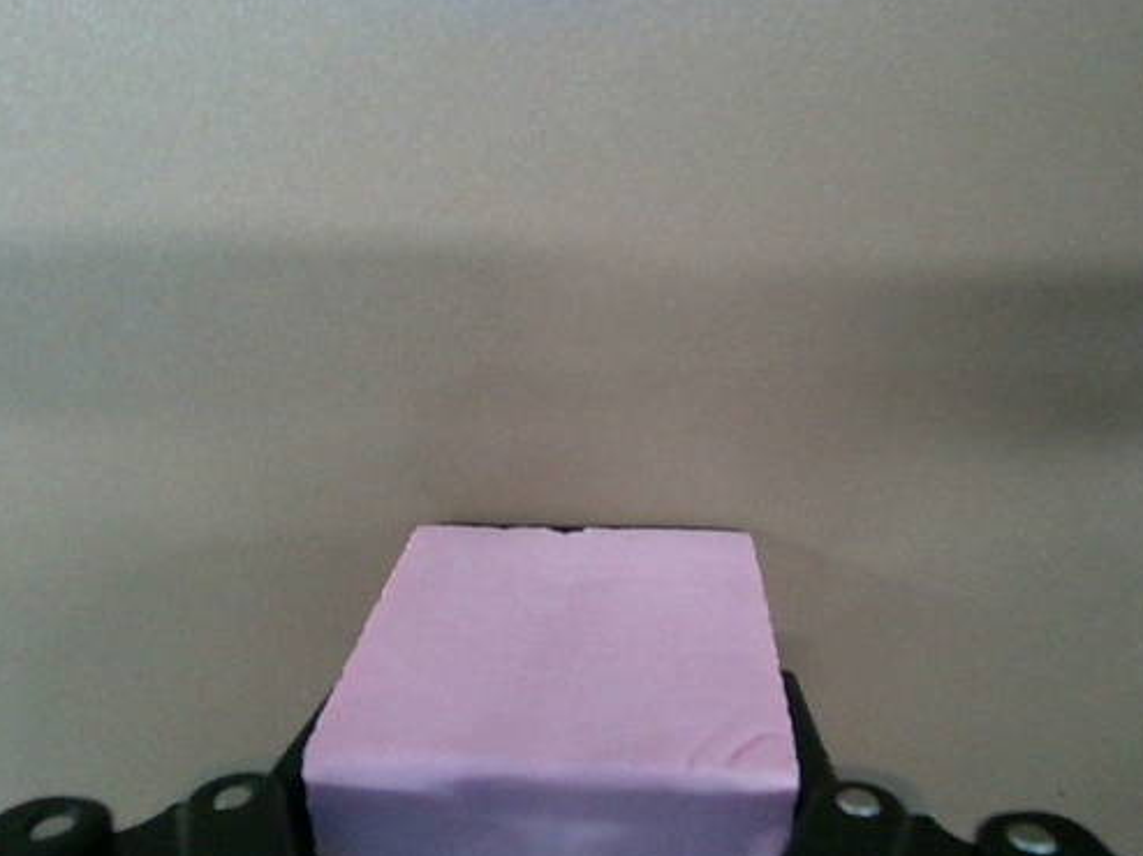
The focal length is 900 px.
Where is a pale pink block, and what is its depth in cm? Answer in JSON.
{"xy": [551, 753], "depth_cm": 11.6}
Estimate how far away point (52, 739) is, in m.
0.181
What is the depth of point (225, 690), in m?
0.177
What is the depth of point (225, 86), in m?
0.144
